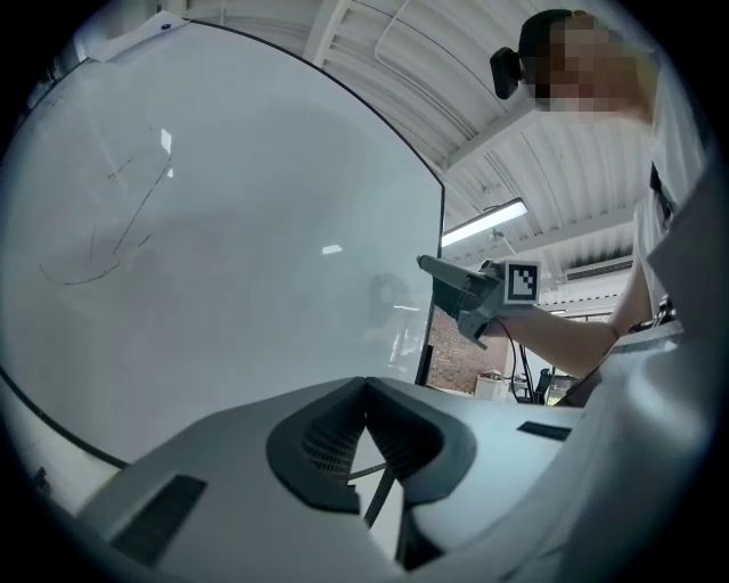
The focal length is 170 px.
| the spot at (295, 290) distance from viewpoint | 249 mm. |
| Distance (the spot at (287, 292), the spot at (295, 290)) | 12 mm. |
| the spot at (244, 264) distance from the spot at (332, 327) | 166 mm. |
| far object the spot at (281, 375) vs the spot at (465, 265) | The spot at (465, 265). |
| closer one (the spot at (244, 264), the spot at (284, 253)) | The spot at (244, 264). |
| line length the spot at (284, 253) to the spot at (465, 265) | 3633 mm. |
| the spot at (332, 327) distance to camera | 282 mm. |
